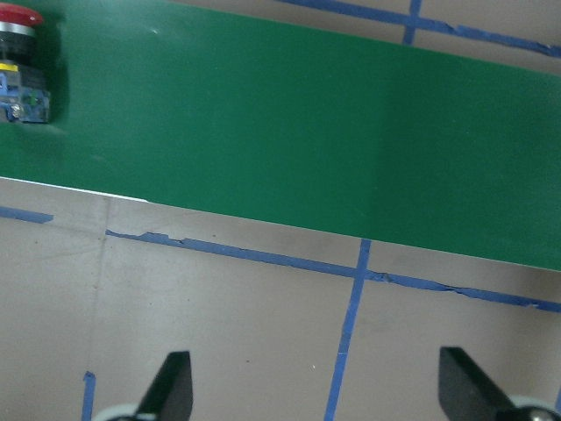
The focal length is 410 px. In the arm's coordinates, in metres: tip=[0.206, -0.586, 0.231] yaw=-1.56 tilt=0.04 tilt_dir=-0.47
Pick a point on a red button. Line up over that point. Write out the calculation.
Red button: pixel (12, 13)
Going straight down, the gripper lands at: (290, 251)
Offset right in the image ≈ -0.198 m
Offset up in the image ≈ 0.194 m
Image right, in the arm's axes = (cos(yaw), sin(yaw)) = (cos(-1.56), sin(-1.56)) = (0.011, -1.000)
Image up, in the arm's axes = (-sin(yaw), cos(yaw)) = (1.000, 0.011)
Move = offset right × image right + offset up × image up = -0.198 × (0.011, -1.000) + 0.194 × (1.000, 0.011) = (0.192, 0.200) m
Goal = tip + move = (0.206, -0.586) + (0.192, 0.200) = (0.398, -0.386) m
Distance to move = √(0.192² + 0.200²) = 0.277 m
Lined up before the move (within 0.02 m)? 0.277 ≥ 0.02, so no
